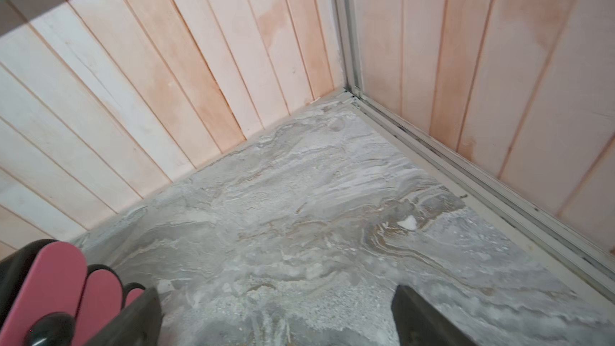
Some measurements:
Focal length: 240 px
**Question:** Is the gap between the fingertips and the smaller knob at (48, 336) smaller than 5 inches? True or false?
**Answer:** false

